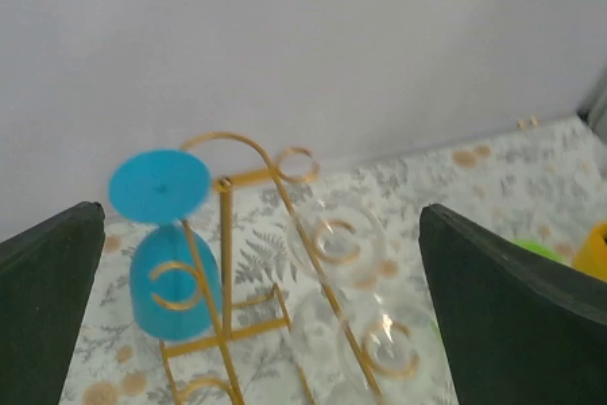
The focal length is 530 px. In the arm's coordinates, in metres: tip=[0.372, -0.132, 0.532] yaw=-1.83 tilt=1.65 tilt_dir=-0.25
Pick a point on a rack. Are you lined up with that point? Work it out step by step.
Rack: at (228, 304)
Where the gripper would land if lowered straight down: below the picture
Gap right in the picture ≈ -0.018 m
Gap up in the picture ≈ 0.173 m
Picture right, in the arm's axes = (cos(yaw), sin(yaw)) = (cos(-1.83), sin(-1.83)) = (-0.256, -0.967)
Picture up, in the arm's axes = (-sin(yaw), cos(yaw)) = (0.967, -0.256)
Move = gap right * picture right + gap up * picture up = -0.018 * (-0.256, -0.967) + 0.173 * (0.967, -0.256) = (0.172, -0.027) m
Goal = tip + move = (0.372, -0.132) + (0.172, -0.027) = (0.544, -0.159) m
Distance to move = sqrt(0.172^2 + (-0.027)^2) = 0.174 m
Lined up (within 0.02 m)? 0.174 >= 0.02, so no
